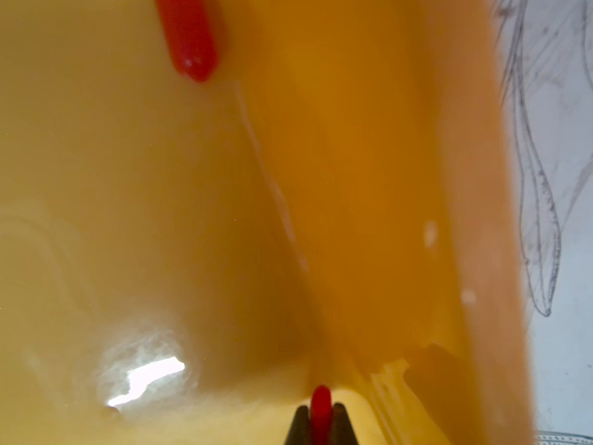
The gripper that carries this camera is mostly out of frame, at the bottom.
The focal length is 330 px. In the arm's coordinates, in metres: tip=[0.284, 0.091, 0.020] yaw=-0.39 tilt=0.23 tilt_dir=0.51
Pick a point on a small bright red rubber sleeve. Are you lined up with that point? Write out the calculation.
Small bright red rubber sleeve: pixel (322, 405)
Where the gripper would land: (320, 425)
Error right in the image: about 0.001 m
Error up in the image: about 0.005 m
Image right, in the arm's axes = (cos(yaw), sin(yaw)) = (cos(-0.39), sin(-0.39)) = (0.925, -0.380)
Image up, in the arm's axes = (-sin(yaw), cos(yaw)) = (0.380, 0.925)
Move = error right * image right + error up * image up = 0.001 * (0.925, -0.380) + 0.005 * (0.380, 0.925) = (0.003, 0.004) m
New position = tip + move = (0.284, 0.091) + (0.003, 0.004) = (0.287, 0.095) m
Distance to move = sqrt(0.003^2 + 0.004^2) = 0.005 m
Lined up (within 0.02 m)? 0.005 < 0.02, so yes
